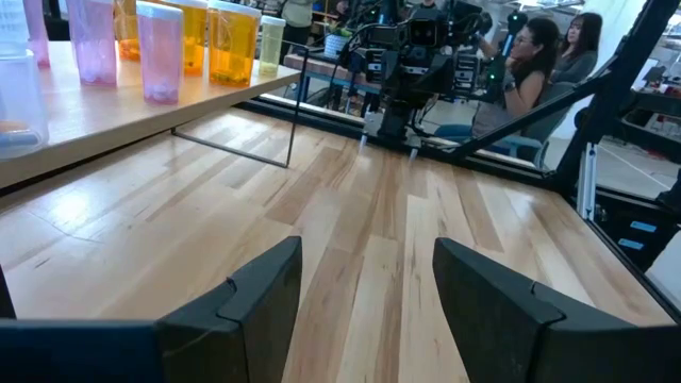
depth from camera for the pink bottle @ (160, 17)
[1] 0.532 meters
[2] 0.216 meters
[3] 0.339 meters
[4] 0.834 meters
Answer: 2
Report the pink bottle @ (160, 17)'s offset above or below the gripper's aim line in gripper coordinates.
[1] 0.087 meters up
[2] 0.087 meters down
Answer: 1
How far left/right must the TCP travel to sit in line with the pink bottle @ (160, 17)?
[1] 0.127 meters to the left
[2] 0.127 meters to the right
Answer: 1
